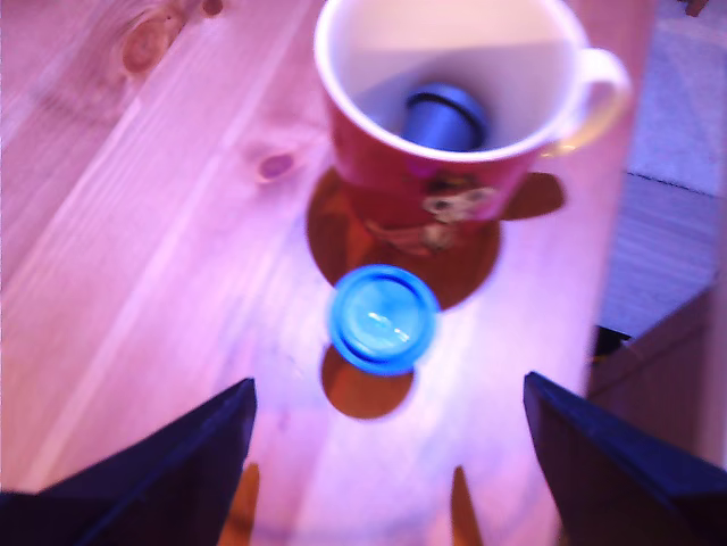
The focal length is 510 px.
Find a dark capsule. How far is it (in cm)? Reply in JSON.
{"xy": [446, 113], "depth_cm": 19.6}
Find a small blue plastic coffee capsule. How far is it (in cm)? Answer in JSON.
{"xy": [382, 317], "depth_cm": 15.6}
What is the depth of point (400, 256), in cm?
21.3
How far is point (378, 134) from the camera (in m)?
0.140
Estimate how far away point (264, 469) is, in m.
0.180
